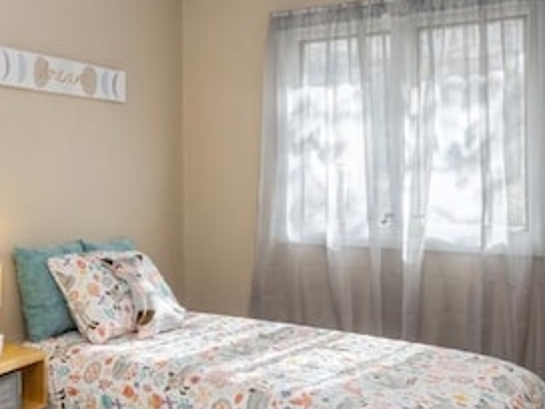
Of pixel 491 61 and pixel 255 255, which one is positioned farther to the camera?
pixel 255 255

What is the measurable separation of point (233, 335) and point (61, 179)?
1.17m

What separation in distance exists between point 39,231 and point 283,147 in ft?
4.93

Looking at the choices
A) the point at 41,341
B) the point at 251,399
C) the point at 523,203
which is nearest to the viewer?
the point at 251,399

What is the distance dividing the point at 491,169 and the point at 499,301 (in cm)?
64

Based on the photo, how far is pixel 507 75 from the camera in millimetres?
3537

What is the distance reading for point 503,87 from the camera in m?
3.54

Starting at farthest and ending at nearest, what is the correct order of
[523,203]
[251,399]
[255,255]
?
1. [255,255]
2. [523,203]
3. [251,399]

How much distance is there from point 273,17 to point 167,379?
2.34 metres

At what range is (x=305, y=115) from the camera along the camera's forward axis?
4.01 metres

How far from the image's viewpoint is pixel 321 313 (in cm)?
403

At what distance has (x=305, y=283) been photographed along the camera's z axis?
160 inches

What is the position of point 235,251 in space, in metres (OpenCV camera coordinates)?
(-0.24, 0.29, 4.33)

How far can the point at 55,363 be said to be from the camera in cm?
280

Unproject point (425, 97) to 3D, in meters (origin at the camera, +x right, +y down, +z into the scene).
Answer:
(0.76, -0.55, 3.68)

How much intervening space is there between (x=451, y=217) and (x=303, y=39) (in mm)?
1278

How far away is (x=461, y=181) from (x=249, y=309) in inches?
56.5

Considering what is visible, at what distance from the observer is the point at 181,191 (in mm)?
4429

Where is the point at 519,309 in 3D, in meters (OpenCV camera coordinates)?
(1.16, 0.50, 3.54)

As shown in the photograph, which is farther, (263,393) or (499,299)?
(499,299)

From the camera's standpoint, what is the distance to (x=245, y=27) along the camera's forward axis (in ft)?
13.9

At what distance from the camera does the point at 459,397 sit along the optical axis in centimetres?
238

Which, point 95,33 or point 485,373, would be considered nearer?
point 485,373
